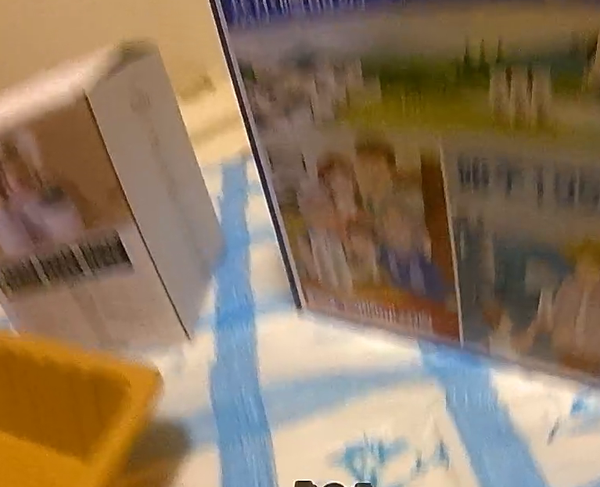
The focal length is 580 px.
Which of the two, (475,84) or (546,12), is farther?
(475,84)

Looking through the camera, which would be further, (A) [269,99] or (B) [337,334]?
(B) [337,334]

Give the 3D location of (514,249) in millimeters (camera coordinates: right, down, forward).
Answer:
(96, 1, 253)

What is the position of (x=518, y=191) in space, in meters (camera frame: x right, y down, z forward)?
(0.092, -0.025, 0.238)

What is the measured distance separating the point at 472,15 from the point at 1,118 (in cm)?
26.7

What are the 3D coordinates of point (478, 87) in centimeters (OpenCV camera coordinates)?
(7.1, -6.6, 22.7)

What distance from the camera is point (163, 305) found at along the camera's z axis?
36.6cm

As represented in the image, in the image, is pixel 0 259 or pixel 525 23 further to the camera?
pixel 0 259

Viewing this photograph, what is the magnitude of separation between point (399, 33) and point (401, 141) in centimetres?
5.2

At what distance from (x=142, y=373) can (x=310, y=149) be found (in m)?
0.140

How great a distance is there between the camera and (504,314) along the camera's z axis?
27.2 centimetres

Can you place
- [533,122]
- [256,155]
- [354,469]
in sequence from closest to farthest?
[533,122] → [354,469] → [256,155]

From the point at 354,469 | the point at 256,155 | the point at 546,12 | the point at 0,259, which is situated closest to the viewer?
the point at 546,12

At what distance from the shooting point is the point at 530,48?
0.667 feet

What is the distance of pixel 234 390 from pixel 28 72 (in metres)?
1.003

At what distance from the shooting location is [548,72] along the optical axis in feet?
0.668

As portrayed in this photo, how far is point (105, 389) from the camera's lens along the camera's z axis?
27.6 centimetres

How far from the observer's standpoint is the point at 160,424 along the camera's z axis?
31.5 centimetres

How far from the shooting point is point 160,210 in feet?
1.238

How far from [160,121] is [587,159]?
0.939 feet

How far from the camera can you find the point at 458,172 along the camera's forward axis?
0.254 metres

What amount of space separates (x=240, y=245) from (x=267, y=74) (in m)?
0.213

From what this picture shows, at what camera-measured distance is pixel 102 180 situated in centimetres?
32.6
